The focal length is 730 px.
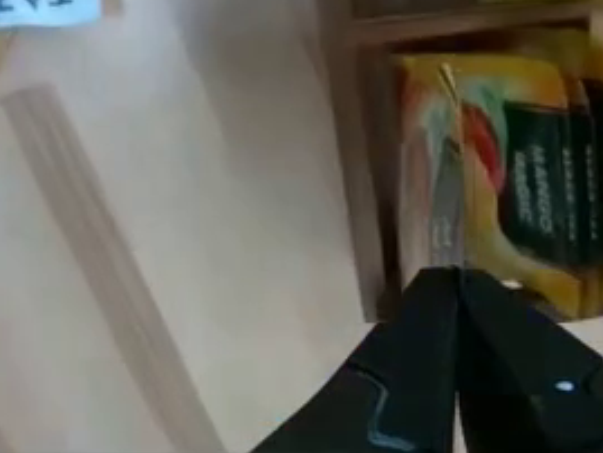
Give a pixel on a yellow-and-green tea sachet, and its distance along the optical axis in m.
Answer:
[518, 189], 0.184 m

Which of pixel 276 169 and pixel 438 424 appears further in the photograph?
pixel 276 169

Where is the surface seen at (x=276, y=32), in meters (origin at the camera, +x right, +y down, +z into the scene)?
(-0.007, -0.062, 0.233)

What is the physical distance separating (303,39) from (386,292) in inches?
3.42

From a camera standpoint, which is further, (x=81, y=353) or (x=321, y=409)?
(x=81, y=353)

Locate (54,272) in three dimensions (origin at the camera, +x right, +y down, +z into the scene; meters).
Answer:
(-0.082, 0.015, 0.262)

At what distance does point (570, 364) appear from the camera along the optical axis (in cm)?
7.3

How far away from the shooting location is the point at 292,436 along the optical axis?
2.50 inches

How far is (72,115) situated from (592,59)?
163mm

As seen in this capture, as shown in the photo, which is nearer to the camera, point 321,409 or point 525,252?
point 321,409

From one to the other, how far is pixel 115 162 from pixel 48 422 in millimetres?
103

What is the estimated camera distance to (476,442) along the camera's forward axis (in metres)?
0.089

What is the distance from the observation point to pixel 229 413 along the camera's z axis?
28.1 centimetres

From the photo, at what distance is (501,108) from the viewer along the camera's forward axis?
7.17 inches

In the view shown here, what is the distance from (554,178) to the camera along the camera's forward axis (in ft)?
0.565

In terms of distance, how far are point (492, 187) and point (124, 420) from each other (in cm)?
16.6

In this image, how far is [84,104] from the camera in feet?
0.795

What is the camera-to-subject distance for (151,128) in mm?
245
